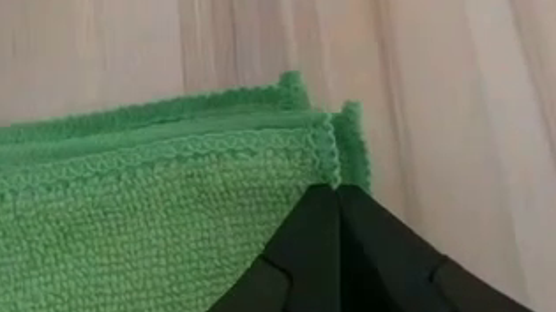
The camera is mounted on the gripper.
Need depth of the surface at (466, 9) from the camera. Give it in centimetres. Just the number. 14.4
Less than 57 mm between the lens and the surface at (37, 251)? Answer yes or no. No.
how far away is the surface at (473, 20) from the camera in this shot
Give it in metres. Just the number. 0.143
